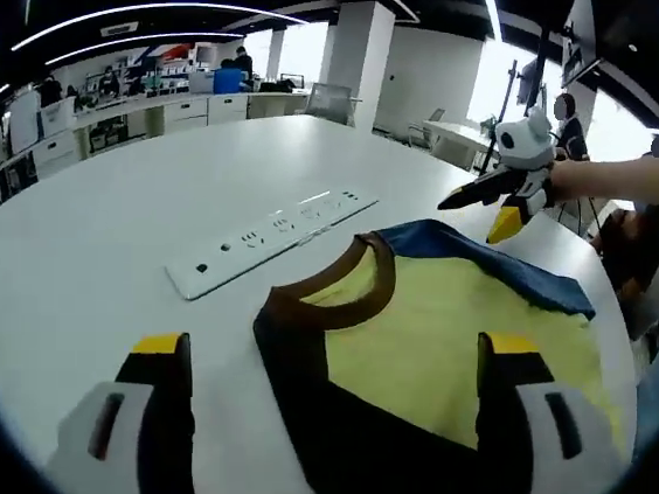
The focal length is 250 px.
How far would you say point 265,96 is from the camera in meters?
2.12

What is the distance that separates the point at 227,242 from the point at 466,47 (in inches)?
203.72

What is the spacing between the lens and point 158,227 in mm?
236

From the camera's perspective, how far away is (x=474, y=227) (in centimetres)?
34.7

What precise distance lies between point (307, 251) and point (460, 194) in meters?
0.22

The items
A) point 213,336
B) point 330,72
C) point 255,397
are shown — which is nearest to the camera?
point 255,397

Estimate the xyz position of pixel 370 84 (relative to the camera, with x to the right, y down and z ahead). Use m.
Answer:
(0.715, -2.785, 3.536)

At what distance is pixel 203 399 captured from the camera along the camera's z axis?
0.12m

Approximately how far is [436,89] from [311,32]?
3.12 metres

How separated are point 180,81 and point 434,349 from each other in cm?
621.3

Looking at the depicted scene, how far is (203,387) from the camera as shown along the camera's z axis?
12.4 centimetres

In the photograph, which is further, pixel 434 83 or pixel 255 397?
pixel 434 83

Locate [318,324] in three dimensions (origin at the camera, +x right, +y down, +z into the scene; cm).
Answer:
(-0.8, 5.6, 17.3)

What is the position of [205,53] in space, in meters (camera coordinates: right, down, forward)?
(-2.457, -3.704, 3.193)

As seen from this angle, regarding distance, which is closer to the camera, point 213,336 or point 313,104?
point 213,336

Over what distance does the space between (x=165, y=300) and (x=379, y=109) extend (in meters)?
5.28

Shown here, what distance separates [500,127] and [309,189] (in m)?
0.28

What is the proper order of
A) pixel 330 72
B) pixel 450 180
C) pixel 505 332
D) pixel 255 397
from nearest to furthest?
pixel 255 397, pixel 505 332, pixel 450 180, pixel 330 72

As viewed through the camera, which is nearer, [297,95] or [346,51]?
[297,95]

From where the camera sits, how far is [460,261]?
261mm

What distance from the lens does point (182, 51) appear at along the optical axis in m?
3.96

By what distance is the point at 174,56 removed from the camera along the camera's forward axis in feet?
12.80

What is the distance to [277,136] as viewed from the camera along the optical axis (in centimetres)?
58.4
